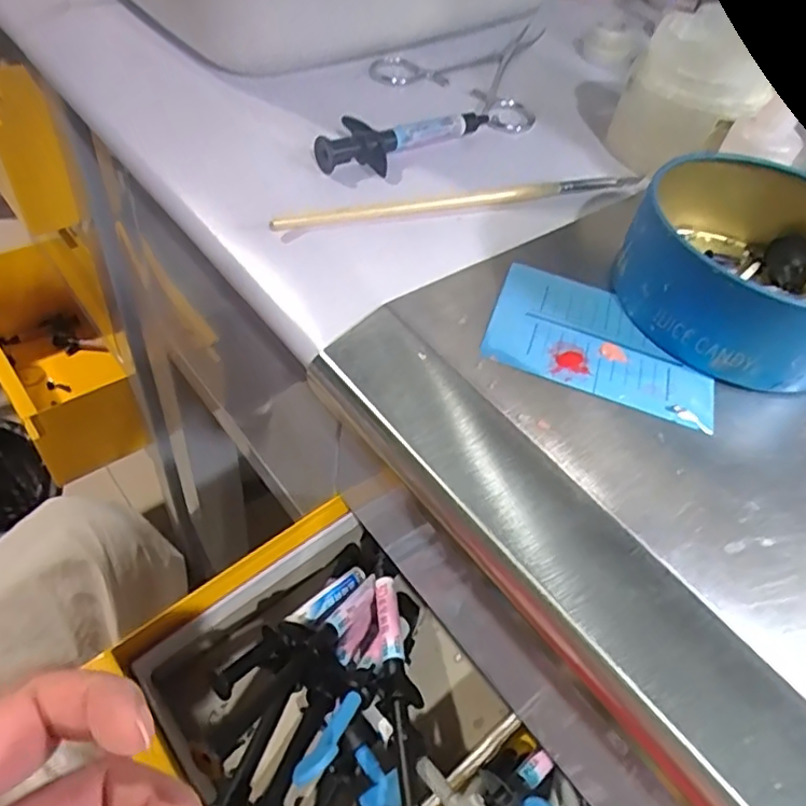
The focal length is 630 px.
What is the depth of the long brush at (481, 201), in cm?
27.7
